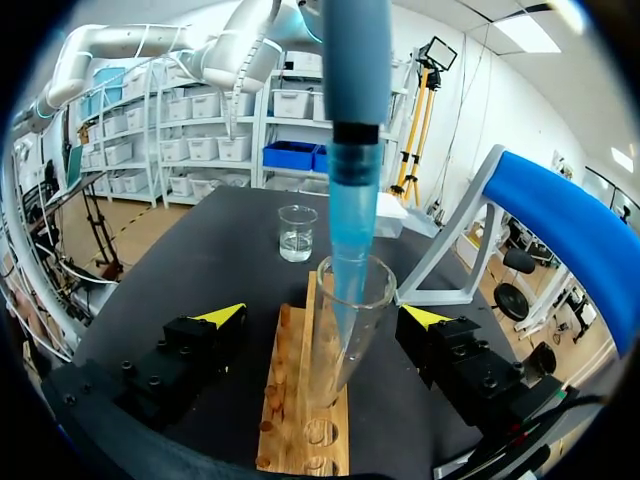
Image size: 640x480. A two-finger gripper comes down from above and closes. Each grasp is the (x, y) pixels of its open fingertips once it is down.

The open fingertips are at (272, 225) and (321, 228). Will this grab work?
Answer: Yes

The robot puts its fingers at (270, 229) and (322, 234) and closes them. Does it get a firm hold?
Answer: Yes

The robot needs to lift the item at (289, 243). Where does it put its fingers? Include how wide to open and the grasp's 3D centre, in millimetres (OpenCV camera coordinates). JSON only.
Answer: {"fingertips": [[272, 227], [321, 230]], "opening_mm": 86, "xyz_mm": [-48, -9, 363]}

